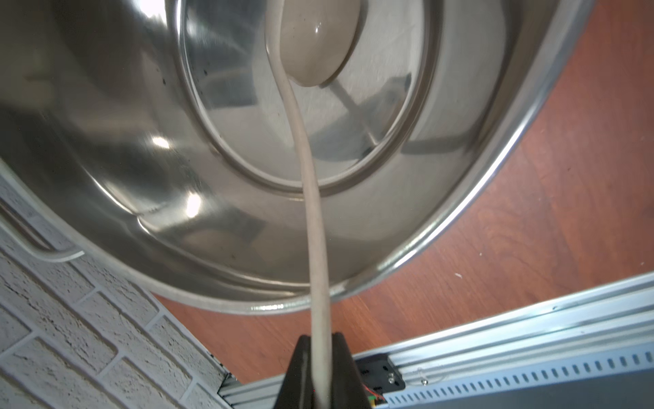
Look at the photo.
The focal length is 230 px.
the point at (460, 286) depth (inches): 11
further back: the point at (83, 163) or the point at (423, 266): point at (423, 266)
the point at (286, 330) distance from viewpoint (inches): 15
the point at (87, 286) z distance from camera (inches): 16
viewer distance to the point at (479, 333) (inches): 12
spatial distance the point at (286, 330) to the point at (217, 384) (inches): 11
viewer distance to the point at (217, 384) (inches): 20
